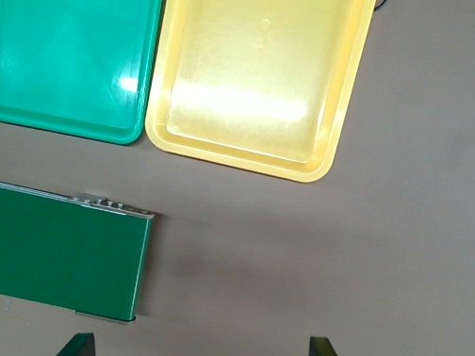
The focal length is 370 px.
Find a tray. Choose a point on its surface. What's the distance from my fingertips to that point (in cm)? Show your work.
Where the fingertips would meet: pixel (205, 345), depth ≈ 16.4 cm
Tray: pixel (257, 60), depth ≈ 50.8 cm
Forward = object depth − fingertip depth = 50.8 − 16.4 = 34.4 cm
Right of the fingertips ≈ 5.0 cm
Down from the fingertips ≈ -27.2 cm
Total distance = √(forward² + right² + down²) = √(34.4² + 5.0² + (-27.2)²) = 44.1 cm
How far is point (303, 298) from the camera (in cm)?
56.7
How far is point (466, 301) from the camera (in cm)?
56.3
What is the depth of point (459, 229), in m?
0.544
